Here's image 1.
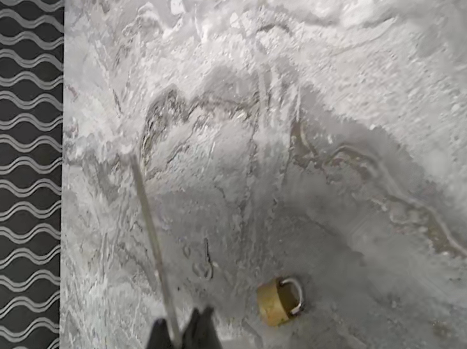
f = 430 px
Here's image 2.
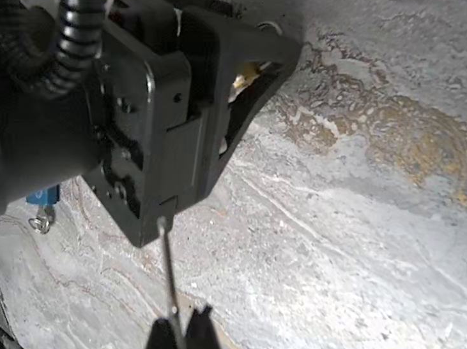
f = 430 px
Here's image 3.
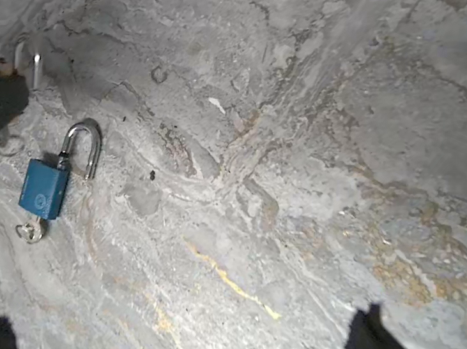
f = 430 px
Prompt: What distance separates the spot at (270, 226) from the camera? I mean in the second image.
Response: The distance from the camera to the spot at (270, 226) is 21.6 cm.

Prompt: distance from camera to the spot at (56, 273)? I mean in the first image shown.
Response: The estimated depth of the spot at (56, 273) from the camera is 85.6 cm.

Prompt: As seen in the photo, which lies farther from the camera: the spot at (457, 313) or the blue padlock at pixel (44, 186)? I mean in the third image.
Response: Between the spot at (457, 313) and the blue padlock at pixel (44, 186), the one lying at greater depth is the blue padlock at pixel (44, 186).

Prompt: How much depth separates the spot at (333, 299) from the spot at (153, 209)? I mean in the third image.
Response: Relative to the spot at (333, 299), the spot at (153, 209) is further back by 5.0 cm.

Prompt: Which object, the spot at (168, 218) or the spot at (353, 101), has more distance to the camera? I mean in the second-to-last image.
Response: Measured from the camera, the farther of the spot at (168, 218) and the spot at (353, 101) is the spot at (353, 101).

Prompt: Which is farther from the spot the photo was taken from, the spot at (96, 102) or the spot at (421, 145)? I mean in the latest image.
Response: Seen from the camera, of the spot at (96, 102) and the spot at (421, 145) the further one is the spot at (96, 102).

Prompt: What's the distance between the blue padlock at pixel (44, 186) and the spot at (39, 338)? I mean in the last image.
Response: The direct distance between the blue padlock at pixel (44, 186) and the spot at (39, 338) works out to 10.0 cm.

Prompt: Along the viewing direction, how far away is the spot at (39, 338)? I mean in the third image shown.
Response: The spot at (39, 338) lies at roughly 31.4 cm from the camera.

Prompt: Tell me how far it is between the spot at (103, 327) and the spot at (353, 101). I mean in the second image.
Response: The spot at (353, 101) lies at a distance from the spot at (103, 327) of about 22.9 cm.

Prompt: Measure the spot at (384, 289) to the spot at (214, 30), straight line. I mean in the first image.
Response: distance from the spot at (384, 289) to the spot at (214, 30) is roughly 23.4 cm

